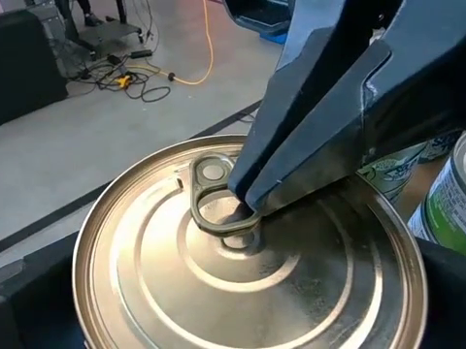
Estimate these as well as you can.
<question>How far ahead of the fingertips, along the approach axis, is the can at <462, 218>? In inches, please. Format: JSON</question>
<answer>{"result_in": 0.5}</answer>
<question>fingertips to the lid at <309, 282>, full move in tool frame pls
In inches, please. Format: JSON Use signs: + is right and down and forward.</question>
<answer>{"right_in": 0.8, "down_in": 0.2, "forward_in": -0.8}</answer>
<question>Compute the lateral displacement of the can at <462, 218> from the center of the fingertips. In inches, please. Format: JSON Count right as positive.</question>
<answer>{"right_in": 3.5}</answer>
